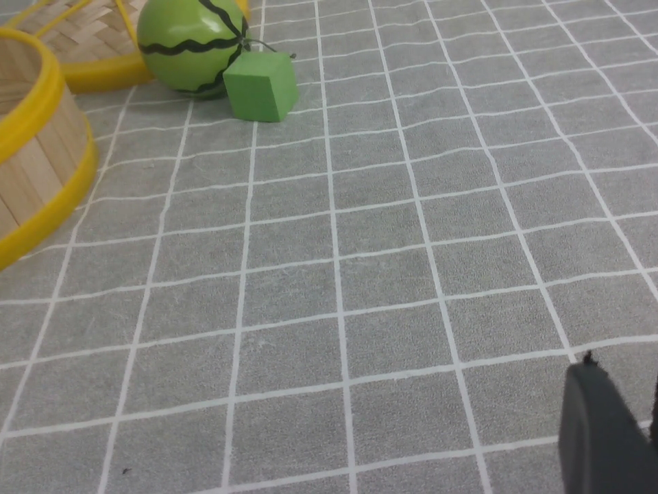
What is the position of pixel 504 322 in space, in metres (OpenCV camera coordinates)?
(0.079, 0.034, 0.275)

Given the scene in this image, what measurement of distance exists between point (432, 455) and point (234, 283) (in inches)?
5.47

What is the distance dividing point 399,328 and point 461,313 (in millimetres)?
29

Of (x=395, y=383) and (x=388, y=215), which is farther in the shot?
(x=388, y=215)

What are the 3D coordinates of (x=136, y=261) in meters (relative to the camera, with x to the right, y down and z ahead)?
(-0.104, 0.008, 0.347)

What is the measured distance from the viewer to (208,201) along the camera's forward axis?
0.378 meters

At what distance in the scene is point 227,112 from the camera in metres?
0.454

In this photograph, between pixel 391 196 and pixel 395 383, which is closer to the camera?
pixel 395 383

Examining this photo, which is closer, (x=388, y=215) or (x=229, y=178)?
(x=388, y=215)

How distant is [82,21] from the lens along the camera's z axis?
536 mm

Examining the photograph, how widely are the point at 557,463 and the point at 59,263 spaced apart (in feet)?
0.903

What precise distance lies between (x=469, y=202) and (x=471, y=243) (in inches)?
1.36

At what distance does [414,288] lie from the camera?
0.300 metres

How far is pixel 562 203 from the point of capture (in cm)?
32.9

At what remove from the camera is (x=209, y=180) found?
395 millimetres

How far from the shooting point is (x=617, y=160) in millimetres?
349

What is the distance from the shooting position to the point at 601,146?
14.23 inches
